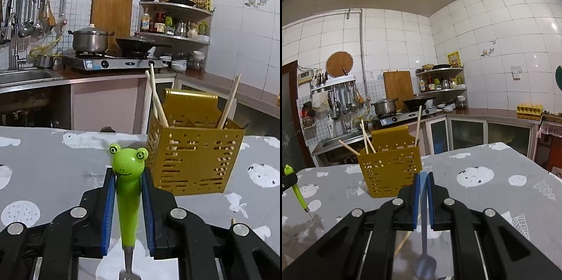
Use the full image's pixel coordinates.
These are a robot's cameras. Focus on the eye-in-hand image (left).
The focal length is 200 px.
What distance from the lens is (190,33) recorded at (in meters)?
1.758

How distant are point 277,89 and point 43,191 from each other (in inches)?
75.42

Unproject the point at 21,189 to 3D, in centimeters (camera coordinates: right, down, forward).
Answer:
(-19.5, 8.7, 29.6)

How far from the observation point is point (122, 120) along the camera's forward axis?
1491 millimetres

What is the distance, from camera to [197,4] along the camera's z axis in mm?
1798

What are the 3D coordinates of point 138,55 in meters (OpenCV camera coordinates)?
(-0.008, -0.650, 1.504)

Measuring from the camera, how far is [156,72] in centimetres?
149.8

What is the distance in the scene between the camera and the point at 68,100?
43.55 inches

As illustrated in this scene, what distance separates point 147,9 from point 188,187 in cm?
197.4

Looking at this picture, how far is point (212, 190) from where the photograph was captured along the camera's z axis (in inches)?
14.16

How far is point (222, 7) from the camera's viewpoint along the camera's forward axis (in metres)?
1.615

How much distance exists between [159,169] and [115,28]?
171.3 cm

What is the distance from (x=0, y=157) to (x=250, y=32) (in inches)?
80.38

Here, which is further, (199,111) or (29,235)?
(199,111)

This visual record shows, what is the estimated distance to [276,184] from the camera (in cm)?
39.3

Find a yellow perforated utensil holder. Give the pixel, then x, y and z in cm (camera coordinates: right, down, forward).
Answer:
[194, 158], at (8.6, 3.0, 31.8)

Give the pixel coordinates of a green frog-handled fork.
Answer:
(127, 195)

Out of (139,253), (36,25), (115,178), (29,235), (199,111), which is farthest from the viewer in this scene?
(36,25)

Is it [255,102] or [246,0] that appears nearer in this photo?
[255,102]
